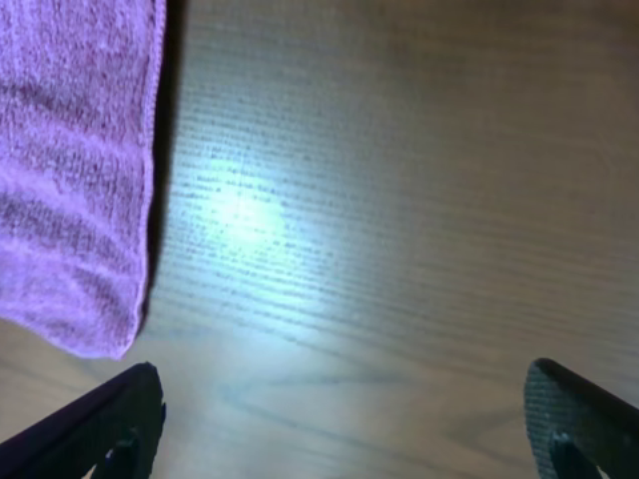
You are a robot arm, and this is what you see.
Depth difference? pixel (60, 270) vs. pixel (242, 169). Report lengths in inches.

1.9

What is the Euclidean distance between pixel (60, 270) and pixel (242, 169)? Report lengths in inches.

5.0

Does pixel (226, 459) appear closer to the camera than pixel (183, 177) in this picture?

No.

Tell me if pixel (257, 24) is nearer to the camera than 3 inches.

No.

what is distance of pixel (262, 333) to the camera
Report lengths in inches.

9.4

